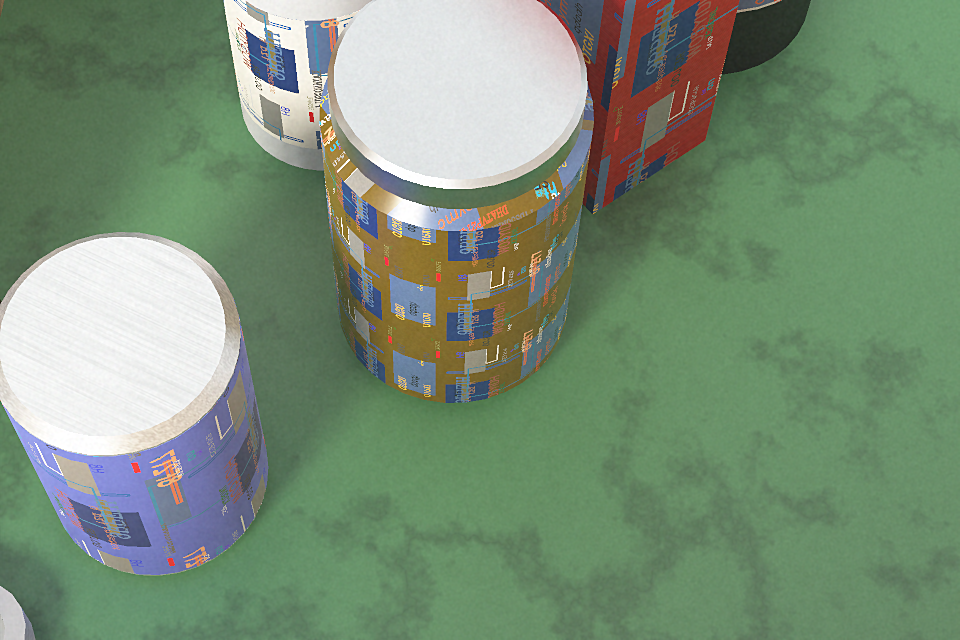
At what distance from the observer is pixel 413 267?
1.809ft

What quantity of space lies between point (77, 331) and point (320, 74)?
0.490 ft

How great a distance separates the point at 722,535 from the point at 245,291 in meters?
0.19

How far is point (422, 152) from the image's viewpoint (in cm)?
51.7

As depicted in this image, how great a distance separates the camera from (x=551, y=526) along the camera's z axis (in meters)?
0.62

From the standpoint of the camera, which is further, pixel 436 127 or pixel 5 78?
pixel 5 78

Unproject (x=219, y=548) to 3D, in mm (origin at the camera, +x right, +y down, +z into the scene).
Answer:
(-87, 77, 603)

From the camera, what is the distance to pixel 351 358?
647 millimetres

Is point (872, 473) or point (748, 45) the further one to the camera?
point (748, 45)

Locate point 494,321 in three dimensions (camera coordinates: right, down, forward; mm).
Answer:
(5, 0, 583)

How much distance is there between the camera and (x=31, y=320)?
52.8cm

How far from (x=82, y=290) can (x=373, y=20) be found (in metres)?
0.12

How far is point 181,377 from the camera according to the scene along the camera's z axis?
52.1cm

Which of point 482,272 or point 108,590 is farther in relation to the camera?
point 108,590

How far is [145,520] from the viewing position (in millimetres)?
559

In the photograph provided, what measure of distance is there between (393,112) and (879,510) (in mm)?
231

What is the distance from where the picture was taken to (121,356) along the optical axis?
1.717 feet
